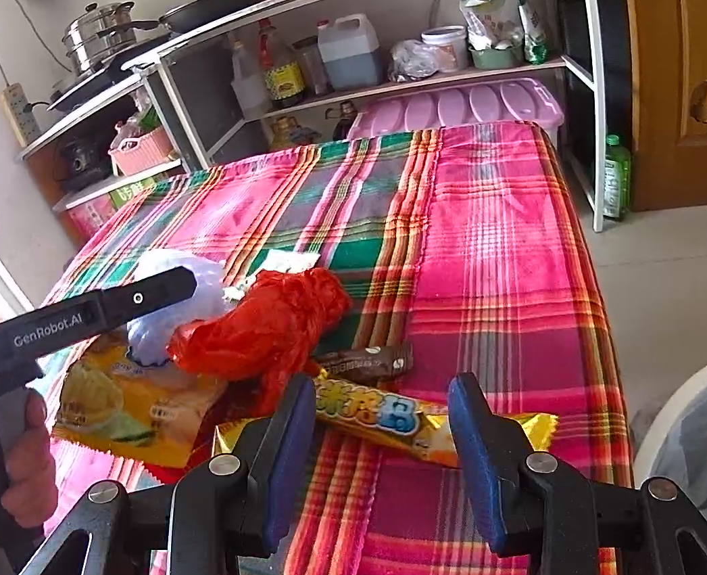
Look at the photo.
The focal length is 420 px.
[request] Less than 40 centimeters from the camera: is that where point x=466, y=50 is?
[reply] no
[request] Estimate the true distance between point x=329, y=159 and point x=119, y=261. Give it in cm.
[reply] 28 centimeters
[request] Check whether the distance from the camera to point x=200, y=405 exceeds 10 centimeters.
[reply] yes
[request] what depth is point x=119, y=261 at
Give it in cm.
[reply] 44 centimeters
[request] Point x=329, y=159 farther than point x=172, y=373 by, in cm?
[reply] 26 centimeters
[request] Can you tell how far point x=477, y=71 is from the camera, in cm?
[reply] 99 centimeters
